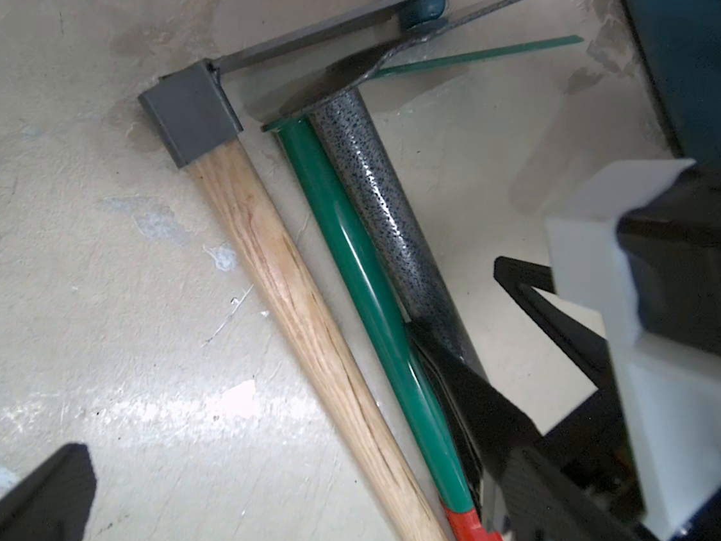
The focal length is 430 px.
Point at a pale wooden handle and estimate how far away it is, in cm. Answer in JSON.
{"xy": [236, 194], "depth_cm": 17.6}
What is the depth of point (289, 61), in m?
0.207
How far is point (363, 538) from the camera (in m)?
0.245
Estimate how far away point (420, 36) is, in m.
0.191
